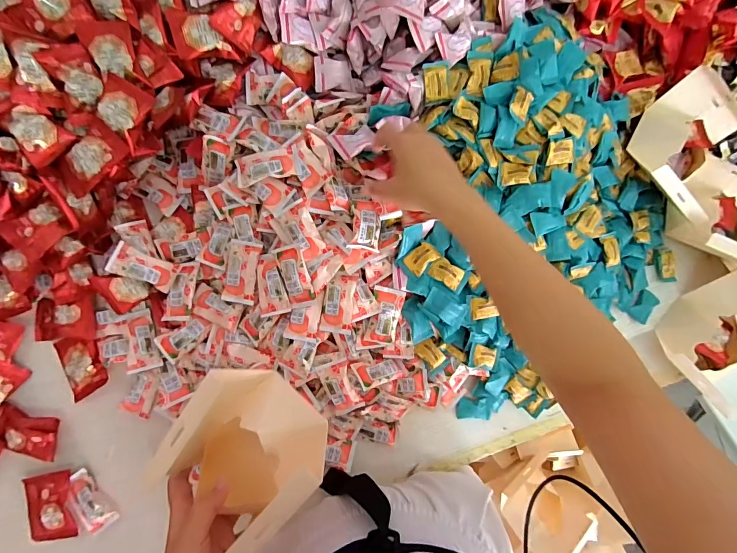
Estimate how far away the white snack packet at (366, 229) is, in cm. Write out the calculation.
Endpoints: (368, 200), (364, 249)
True size ≈ 5.9 cm
Apparent size = sqrt((368 - 364)^2 + (249 - 200)^2) = 49 px
Focal length ≈ 380 px
Depth = focal length * true size / apparent size = 380 * 5.9 / 49 = 45.8 cm
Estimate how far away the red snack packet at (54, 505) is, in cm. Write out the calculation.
Endpoints: (46, 472), (56, 540)
True size ≈ 8.2 cm
Apparent size = sqrt((56 - 46)^2 + (540 - 472)^2) = 69 px
Depth = focal length * true size / apparent size = 380 * 8.2 / 69 = 45.2 cm
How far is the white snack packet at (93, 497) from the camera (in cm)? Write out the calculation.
Endpoints: (70, 475), (106, 527)
True size ≈ 7.7 cm
Apparent size = sqrt((106 - 70)^2 + (527 - 475)^2) = 63 px
Depth = focal length * true size / apparent size = 380 * 7.7 / 63 = 46.4 cm
